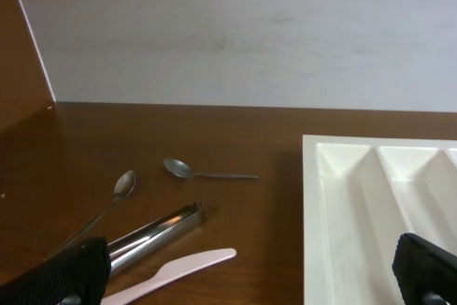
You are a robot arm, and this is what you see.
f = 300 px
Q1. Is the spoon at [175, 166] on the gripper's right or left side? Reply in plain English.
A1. With respect to the fingers, the spoon at [175, 166] is located on the left.

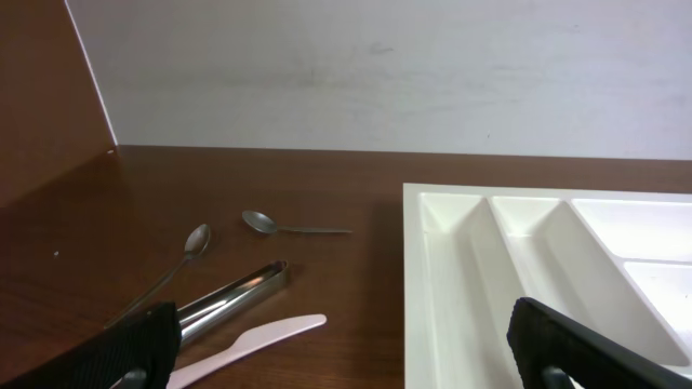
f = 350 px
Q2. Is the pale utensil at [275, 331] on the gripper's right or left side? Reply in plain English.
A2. With respect to the fingers, the pale utensil at [275, 331] is located on the left.

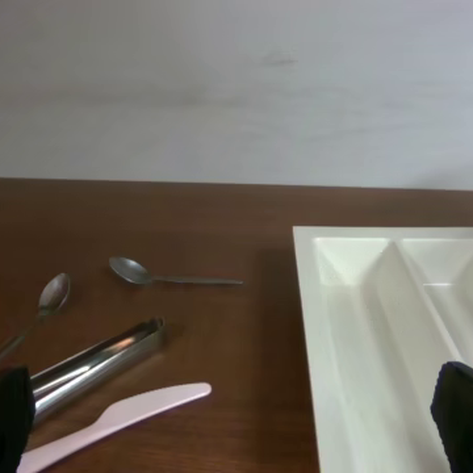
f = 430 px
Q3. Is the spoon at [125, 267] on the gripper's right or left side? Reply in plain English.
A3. With respect to the fingers, the spoon at [125, 267] is located on the left.

